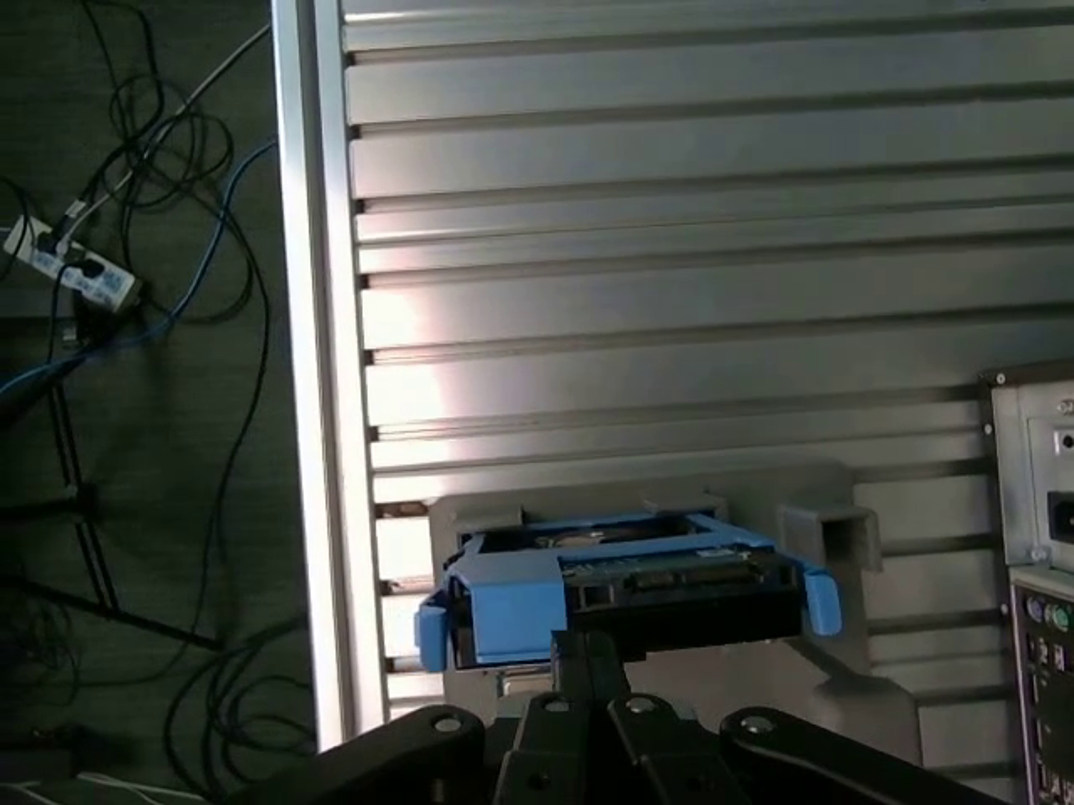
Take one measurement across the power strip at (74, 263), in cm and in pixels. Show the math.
Actual span ~ 7.5 cm
Opposite edges: (63, 284), (83, 247)
Span in the image = sqrt((83 - 63)**2 + (284 - 247)**2) = 42 px
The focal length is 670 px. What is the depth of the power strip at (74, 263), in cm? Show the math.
Depth = focal length * actual span / span in the image = 670 * 7.5 / 42 = 119.6 cm
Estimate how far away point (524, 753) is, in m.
0.093
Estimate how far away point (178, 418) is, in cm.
116.4
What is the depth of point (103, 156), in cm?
116.5
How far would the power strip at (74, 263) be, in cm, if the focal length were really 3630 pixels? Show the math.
Depth = focal length * actual span / span in the image = 3630 * 7.5 / 42 = 648.2 cm
